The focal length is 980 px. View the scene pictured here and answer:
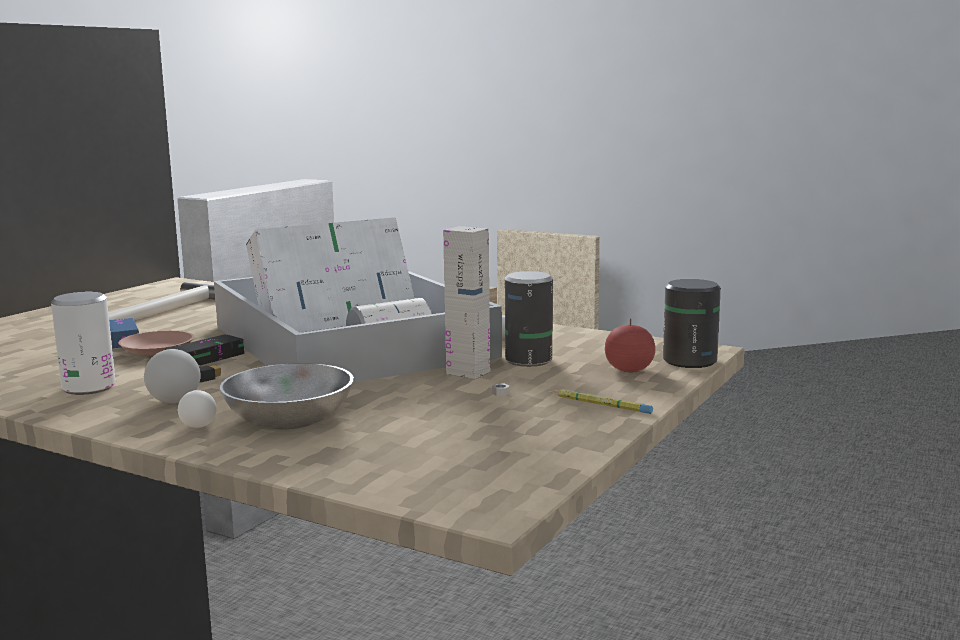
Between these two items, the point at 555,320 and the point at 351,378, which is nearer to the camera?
the point at 351,378

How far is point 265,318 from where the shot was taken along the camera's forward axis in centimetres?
134.0

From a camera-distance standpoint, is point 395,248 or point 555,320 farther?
point 555,320

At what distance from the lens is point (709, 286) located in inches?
51.74

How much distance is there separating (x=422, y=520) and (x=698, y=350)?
1.884 ft

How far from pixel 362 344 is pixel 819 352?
3685 millimetres

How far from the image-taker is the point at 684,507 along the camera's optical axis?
9.600 ft

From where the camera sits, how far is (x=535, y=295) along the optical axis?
51.86 inches

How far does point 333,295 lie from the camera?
4.774 feet

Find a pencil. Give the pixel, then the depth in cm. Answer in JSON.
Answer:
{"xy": [604, 401], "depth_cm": 117.7}

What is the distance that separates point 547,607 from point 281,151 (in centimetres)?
213.3

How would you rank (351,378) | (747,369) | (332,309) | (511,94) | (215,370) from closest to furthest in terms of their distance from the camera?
(351,378)
(215,370)
(332,309)
(511,94)
(747,369)

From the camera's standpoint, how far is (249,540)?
2.753m

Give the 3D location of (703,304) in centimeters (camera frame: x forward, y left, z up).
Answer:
(130.3, -29.7, 2.1)

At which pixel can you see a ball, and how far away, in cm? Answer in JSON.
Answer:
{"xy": [197, 409], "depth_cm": 110.2}

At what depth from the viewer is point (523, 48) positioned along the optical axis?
155.20 inches

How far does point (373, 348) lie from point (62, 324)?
0.388 meters

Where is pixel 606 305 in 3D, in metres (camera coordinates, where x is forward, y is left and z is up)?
(4.310, -0.556, 0.064)

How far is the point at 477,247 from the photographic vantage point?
125.7cm
